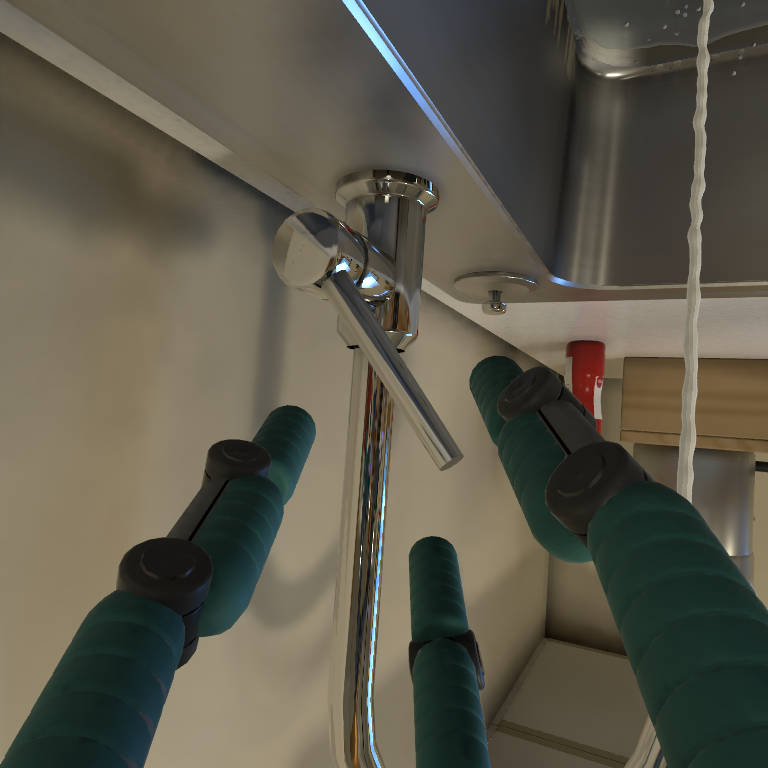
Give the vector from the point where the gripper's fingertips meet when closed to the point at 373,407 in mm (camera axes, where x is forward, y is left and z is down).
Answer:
(112, 12, -16)

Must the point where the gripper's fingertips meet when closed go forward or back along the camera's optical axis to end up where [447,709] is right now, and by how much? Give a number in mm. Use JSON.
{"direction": "back", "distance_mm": 40}

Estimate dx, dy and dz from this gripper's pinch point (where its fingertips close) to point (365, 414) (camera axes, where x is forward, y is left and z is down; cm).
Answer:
(11.2, 1.6, -1.2)

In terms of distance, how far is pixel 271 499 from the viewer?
12.5 centimetres

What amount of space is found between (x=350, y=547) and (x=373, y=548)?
0.01 meters

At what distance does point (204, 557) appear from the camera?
9.8cm

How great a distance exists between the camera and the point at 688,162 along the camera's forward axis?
17.19 inches

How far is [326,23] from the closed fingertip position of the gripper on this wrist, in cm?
13.7

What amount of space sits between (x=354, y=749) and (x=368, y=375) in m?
0.18

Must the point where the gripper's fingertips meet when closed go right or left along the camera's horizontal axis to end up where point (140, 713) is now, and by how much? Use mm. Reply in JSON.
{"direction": "left", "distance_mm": 38}

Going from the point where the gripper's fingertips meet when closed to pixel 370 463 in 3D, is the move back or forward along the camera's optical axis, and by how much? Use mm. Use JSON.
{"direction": "forward", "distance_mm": 110}

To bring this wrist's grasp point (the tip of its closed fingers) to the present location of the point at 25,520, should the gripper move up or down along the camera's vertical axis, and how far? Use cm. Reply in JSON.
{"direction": "down", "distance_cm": 2.6}

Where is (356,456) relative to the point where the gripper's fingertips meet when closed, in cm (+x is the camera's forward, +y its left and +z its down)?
(11.2, 2.0, 0.8)

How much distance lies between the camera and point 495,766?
0.75 metres

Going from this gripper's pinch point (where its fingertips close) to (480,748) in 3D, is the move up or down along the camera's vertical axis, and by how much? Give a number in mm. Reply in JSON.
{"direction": "down", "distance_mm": 49}

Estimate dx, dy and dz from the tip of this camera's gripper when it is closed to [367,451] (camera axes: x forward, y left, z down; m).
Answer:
(0.111, 0.015, 0.006)

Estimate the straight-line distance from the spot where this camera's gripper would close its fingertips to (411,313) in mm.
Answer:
129

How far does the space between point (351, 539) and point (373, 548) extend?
0.01 metres

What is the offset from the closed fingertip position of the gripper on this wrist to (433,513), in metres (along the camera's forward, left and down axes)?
(0.448, -0.047, 0.113)

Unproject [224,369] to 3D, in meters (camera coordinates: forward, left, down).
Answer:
(0.314, 0.088, -0.008)
